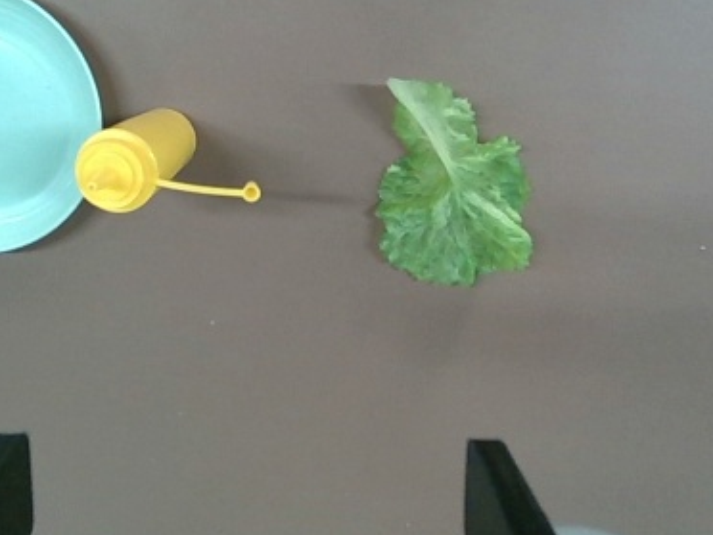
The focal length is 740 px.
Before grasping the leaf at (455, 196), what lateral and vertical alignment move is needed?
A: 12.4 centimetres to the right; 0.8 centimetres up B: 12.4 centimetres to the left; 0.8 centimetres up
A

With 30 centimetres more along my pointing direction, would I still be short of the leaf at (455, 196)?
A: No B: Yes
B

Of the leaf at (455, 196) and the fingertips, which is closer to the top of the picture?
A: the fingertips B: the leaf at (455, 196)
B

